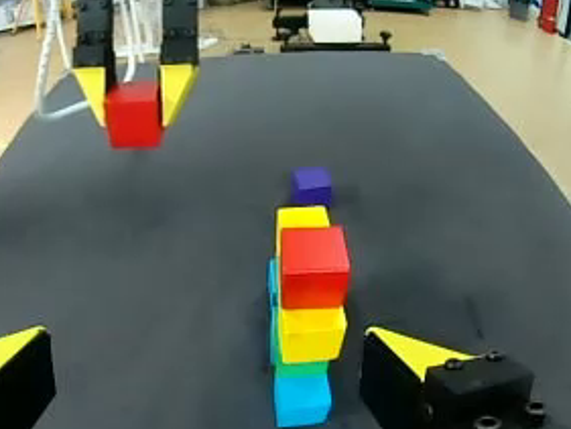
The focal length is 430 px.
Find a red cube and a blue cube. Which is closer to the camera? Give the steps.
Red cube: pixel (315, 259), depth ≈ 19.2 cm
Blue cube: pixel (301, 397), depth ≈ 22.0 cm
Depths: 19.2 < 22.0
Closer to the camera: red cube
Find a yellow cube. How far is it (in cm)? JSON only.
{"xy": [311, 332], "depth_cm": 19.5}
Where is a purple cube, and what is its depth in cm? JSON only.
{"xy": [311, 184], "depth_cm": 37.8}
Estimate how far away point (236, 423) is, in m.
0.24
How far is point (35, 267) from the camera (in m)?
0.36
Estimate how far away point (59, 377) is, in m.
0.27
